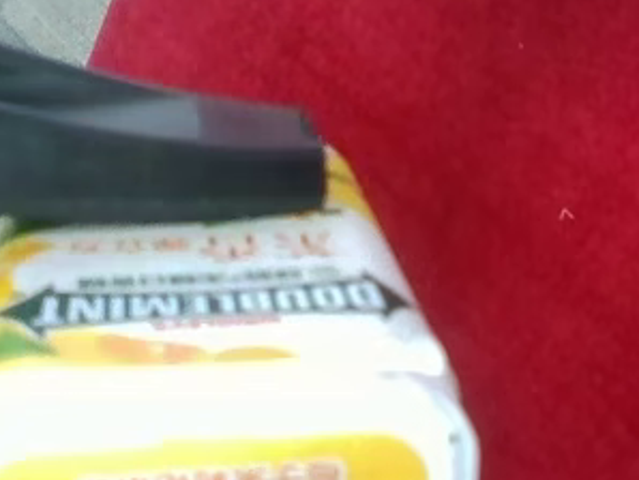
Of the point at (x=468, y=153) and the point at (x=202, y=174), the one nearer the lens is the point at (x=202, y=174).
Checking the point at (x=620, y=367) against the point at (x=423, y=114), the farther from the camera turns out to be the point at (x=423, y=114).
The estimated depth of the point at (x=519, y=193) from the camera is 0.453 meters.
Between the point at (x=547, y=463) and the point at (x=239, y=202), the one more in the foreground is the point at (x=239, y=202).
